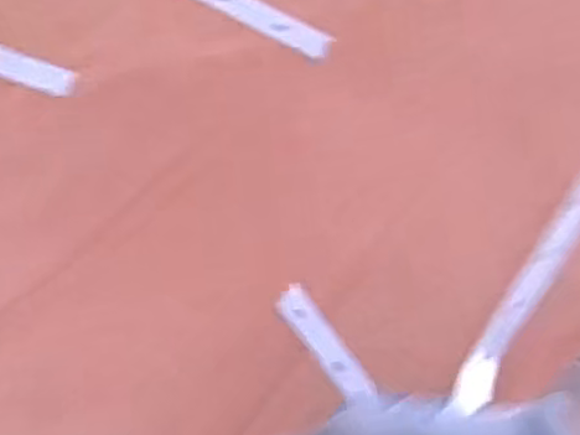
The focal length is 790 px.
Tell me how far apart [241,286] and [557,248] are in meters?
0.163

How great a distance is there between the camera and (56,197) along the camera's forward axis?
0.398 m

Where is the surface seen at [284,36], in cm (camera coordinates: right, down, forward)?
(-0.2, -9.3, 40.7)

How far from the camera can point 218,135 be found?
0.413m

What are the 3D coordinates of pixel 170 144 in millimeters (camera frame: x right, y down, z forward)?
(-61, -38, 410)

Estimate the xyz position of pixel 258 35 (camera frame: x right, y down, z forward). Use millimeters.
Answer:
(-16, -94, 407)

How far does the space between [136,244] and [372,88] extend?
14.7 centimetres

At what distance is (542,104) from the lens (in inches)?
16.15

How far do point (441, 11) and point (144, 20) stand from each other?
155 millimetres

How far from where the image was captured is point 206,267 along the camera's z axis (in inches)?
16.20

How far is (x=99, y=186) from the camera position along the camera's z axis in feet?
1.324

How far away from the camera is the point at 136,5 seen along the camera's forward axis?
0.409 metres

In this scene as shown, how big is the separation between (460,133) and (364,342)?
4.76 inches

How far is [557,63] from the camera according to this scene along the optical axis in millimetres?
409

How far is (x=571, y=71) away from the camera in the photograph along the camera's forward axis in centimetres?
40.8

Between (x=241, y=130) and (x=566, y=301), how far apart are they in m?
0.191

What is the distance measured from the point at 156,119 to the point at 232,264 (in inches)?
3.32

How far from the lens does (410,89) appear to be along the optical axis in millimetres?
415
